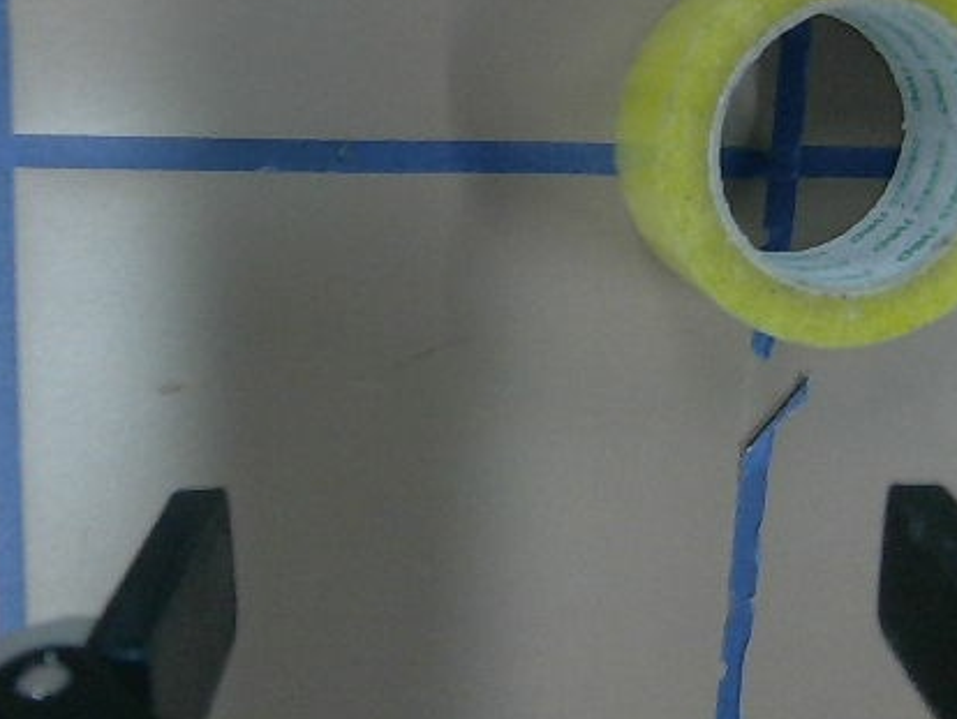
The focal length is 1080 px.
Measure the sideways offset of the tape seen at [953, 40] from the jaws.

112 millimetres to the right

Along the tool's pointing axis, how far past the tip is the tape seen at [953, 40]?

About 148 millimetres

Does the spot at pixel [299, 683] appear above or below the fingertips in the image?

Below

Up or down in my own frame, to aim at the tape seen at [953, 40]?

Up

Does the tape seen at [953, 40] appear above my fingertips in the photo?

Yes

